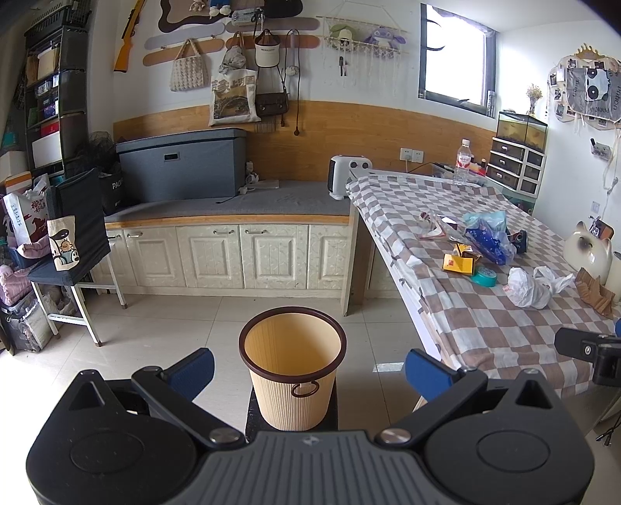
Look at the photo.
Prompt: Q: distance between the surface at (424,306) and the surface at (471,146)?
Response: approximately 1.91 m

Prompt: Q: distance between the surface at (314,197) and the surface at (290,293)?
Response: approximately 0.55 m

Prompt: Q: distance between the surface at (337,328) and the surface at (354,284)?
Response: approximately 0.82 m

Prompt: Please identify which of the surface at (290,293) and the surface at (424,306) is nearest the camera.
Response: the surface at (424,306)

